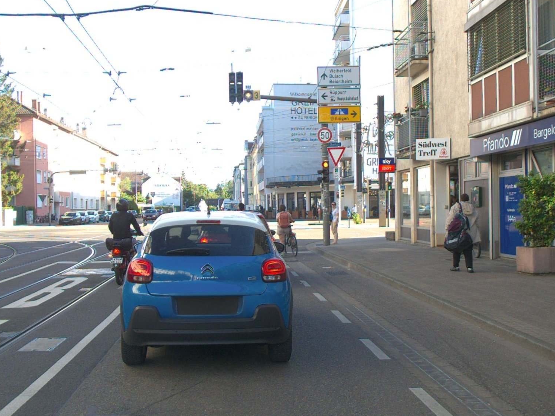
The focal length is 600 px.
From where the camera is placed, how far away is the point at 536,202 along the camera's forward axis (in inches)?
453

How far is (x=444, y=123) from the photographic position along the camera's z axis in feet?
59.6

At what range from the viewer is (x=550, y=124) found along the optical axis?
11.5 m

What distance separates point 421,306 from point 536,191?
396cm

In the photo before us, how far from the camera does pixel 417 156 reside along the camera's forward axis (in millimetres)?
17888

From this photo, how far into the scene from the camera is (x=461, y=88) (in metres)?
16.8

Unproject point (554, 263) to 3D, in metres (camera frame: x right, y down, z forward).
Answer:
(5.28, 1.00, 11.40)

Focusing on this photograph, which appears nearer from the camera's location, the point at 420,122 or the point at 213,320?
the point at 213,320

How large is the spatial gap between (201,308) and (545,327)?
13.6ft

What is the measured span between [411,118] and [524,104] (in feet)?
23.6

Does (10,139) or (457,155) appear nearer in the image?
(457,155)

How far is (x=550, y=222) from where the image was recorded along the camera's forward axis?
11.4m

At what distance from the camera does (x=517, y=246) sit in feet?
45.9

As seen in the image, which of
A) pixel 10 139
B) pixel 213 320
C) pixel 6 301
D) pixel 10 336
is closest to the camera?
pixel 213 320

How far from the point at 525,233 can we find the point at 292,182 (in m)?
57.3

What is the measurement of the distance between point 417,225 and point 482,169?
18.3ft

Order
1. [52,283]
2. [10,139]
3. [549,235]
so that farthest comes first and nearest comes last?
[10,139]
[52,283]
[549,235]

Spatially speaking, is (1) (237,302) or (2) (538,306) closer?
(1) (237,302)

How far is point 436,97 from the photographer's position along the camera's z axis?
61.8 feet

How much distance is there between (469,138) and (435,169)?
8.83ft

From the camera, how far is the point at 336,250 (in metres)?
19.6

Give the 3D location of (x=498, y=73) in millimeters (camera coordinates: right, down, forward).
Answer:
(4921, -2861, 13290)

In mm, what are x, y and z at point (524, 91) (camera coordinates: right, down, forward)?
(5054, -2267, 12219)
